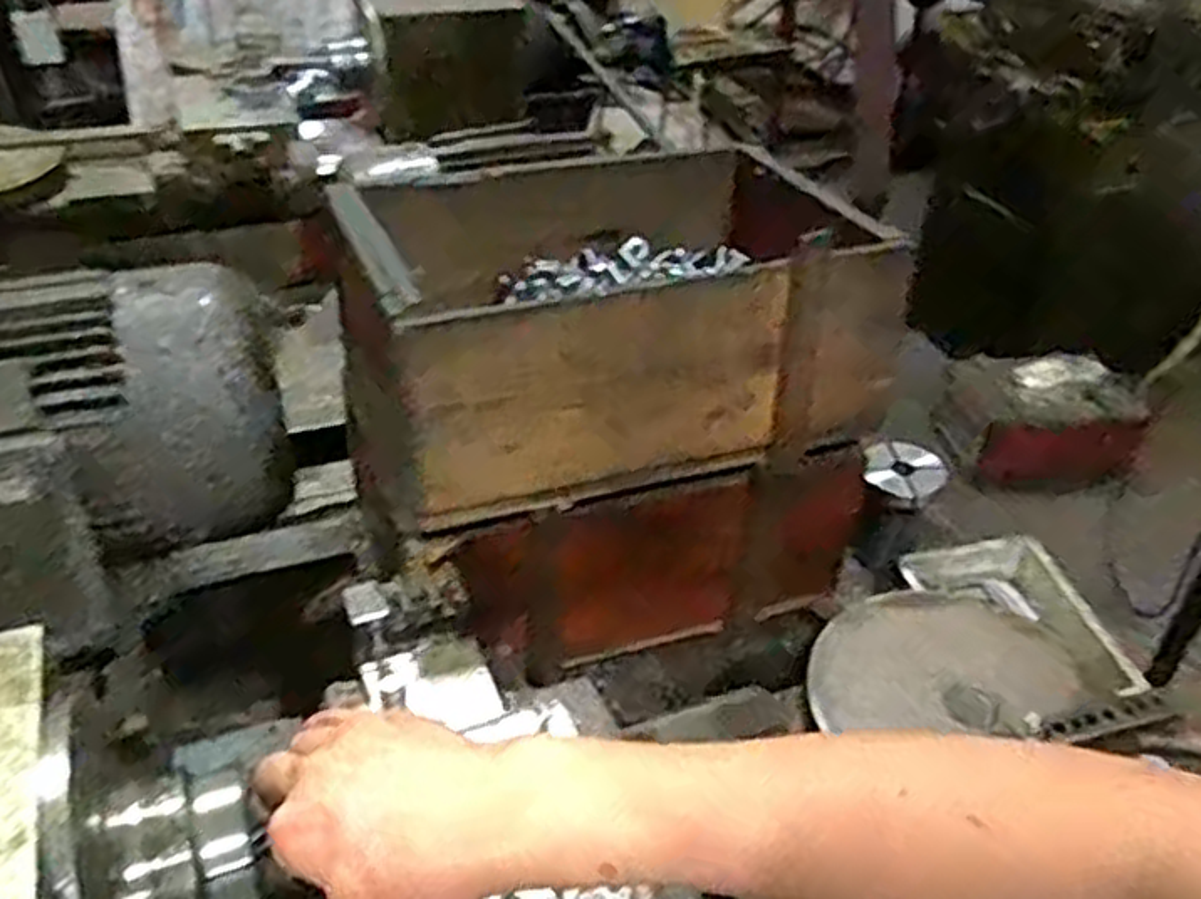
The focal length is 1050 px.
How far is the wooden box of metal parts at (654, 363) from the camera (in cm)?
76.2
